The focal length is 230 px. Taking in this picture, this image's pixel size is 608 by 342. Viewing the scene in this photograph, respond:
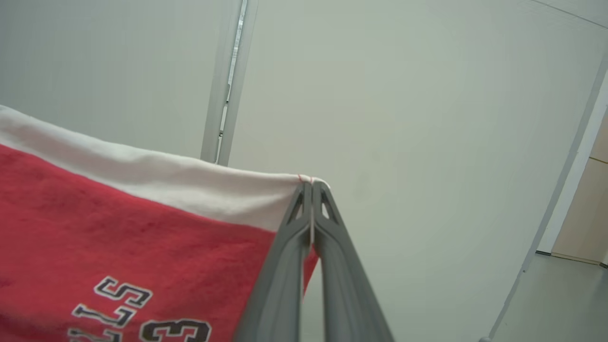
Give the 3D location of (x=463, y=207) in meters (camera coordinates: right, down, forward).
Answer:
(0.494, 0.115, 0.717)

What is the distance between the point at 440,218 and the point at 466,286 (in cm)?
26.2

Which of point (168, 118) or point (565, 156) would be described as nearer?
point (168, 118)

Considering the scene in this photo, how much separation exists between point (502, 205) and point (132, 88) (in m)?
1.147

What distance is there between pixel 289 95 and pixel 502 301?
977 mm

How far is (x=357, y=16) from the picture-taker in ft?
2.072

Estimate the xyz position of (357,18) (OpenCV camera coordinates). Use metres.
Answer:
(0.147, -0.416, 0.632)

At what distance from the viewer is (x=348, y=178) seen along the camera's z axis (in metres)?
0.696

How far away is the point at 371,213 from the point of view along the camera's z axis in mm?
712

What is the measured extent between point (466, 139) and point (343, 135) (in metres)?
0.368

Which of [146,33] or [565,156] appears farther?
[565,156]

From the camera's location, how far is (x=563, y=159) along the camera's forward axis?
27.60 inches

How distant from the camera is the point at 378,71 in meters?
0.653

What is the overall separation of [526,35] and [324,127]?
25.40 inches

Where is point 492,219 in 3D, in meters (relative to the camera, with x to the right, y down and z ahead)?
(0.593, 0.153, 0.725)

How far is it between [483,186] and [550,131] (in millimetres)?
269

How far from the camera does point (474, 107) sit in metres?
0.674

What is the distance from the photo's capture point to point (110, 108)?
635mm

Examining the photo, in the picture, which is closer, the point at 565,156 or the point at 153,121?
the point at 153,121

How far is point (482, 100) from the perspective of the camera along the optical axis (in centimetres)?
67.2

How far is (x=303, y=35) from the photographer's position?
63.4cm
